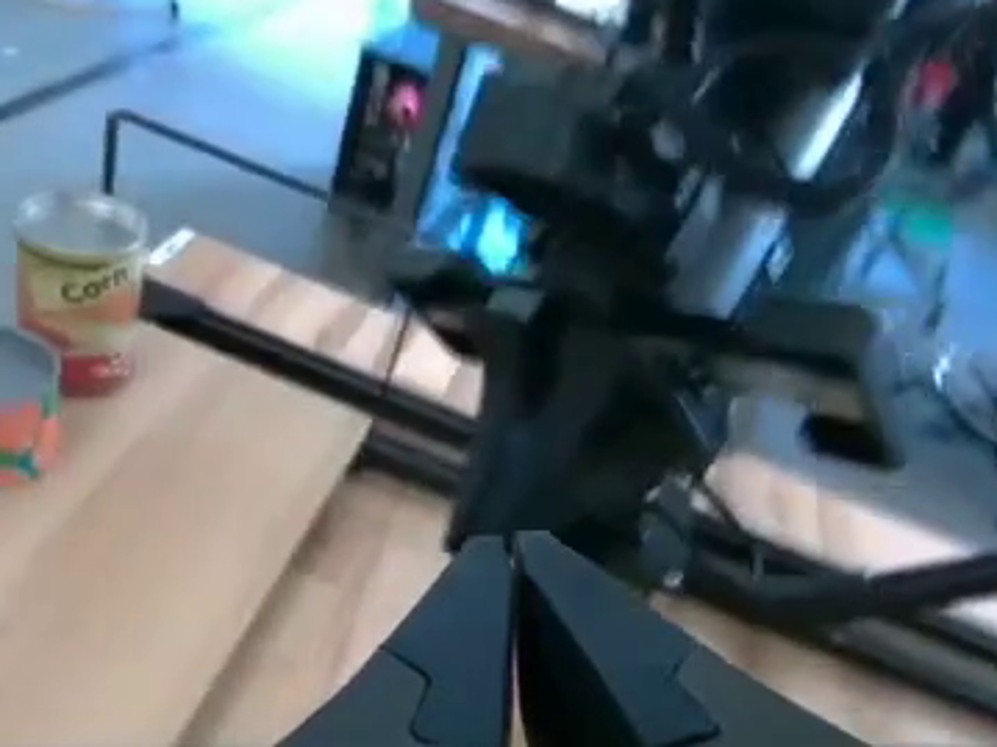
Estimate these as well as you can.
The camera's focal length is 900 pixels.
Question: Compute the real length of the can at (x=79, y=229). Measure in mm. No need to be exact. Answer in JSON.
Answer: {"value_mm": 112}

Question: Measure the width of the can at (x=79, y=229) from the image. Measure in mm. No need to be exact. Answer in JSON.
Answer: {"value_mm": 62}

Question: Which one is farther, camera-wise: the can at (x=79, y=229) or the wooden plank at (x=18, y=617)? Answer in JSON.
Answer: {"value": "can"}

